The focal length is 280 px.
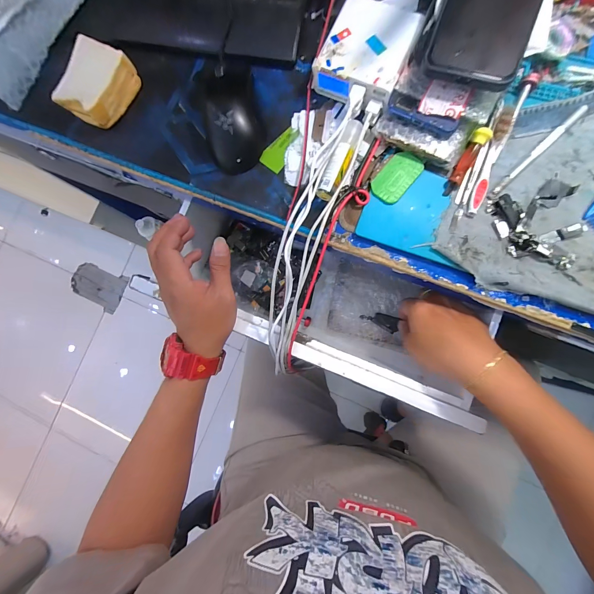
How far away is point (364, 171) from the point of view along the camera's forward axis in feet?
1.02

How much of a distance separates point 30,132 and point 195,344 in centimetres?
38.0

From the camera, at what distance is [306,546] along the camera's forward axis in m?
0.24

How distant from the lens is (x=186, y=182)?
0.34m

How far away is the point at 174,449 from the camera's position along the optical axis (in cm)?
32.6

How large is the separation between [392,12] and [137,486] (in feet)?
1.86

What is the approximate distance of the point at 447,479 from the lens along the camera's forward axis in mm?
493

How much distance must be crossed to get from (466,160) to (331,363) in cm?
26.1

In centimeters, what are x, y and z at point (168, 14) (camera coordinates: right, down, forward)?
(-16.4, -36.1, 36.3)

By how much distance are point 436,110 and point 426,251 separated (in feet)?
0.45

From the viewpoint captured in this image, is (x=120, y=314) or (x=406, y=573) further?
(x=120, y=314)

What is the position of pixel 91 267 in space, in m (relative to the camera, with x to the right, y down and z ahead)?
(-0.891, -0.127, 1.231)

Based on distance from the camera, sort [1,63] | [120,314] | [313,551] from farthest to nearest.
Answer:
[120,314], [1,63], [313,551]

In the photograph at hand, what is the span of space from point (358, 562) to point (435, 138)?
402 millimetres

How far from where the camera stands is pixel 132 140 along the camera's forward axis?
36.4 cm

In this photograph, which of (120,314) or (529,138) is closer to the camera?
(529,138)

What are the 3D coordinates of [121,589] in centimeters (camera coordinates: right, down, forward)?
(-13.6, 22.7, 22.0)

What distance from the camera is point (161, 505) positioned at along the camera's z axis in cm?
31.1

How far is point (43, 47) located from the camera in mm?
346

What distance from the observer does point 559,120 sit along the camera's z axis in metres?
0.29

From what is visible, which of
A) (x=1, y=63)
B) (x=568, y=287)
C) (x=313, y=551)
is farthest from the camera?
(x=1, y=63)

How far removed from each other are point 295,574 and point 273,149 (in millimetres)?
404

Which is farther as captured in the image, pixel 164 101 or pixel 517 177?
pixel 164 101
